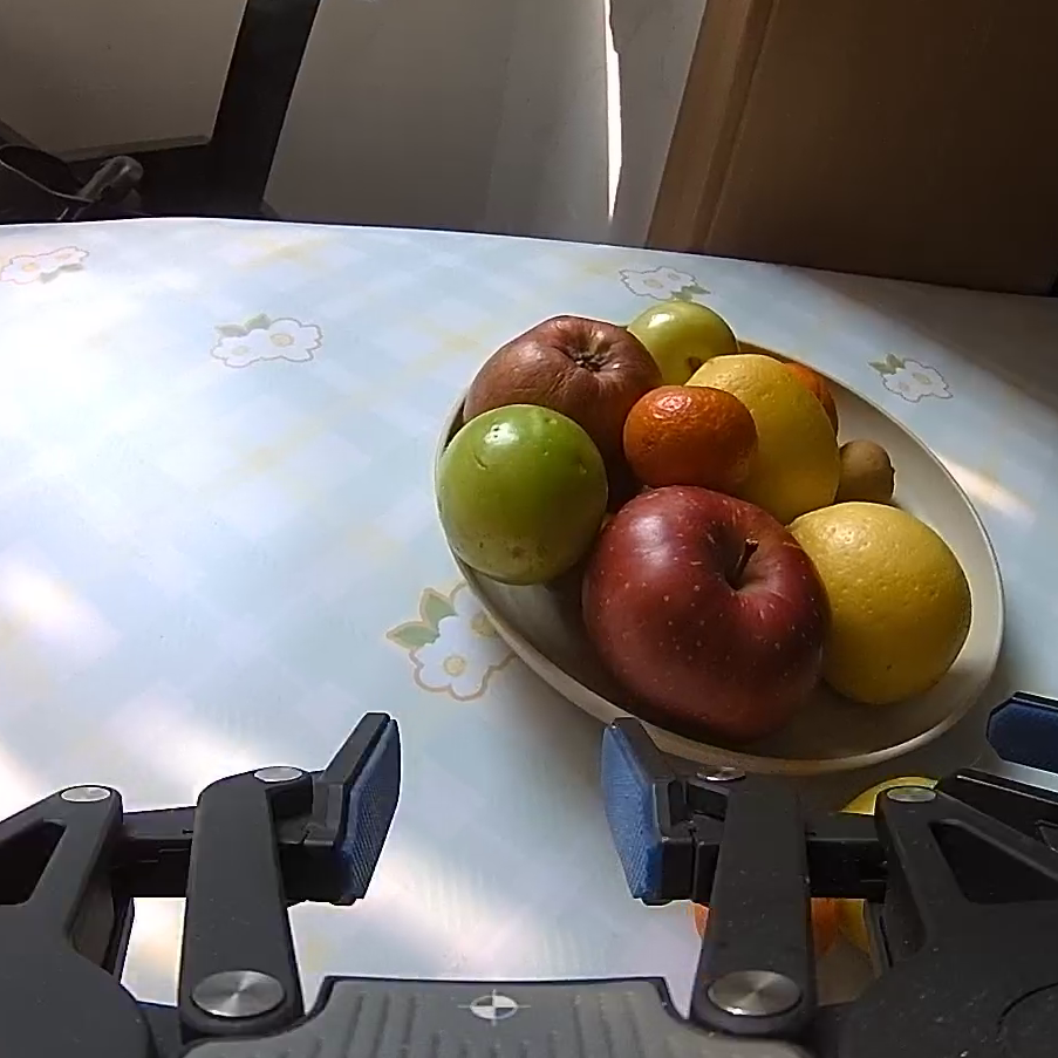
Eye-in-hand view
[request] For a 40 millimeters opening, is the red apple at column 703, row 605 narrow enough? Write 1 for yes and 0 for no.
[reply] 0
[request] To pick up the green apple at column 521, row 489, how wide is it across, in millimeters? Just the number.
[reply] 44
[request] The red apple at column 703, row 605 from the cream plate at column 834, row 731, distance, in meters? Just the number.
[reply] 0.077
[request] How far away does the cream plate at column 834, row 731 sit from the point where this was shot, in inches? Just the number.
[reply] 9.4
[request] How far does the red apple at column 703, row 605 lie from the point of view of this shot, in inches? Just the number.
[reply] 7.8
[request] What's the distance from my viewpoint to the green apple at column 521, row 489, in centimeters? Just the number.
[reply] 21.4
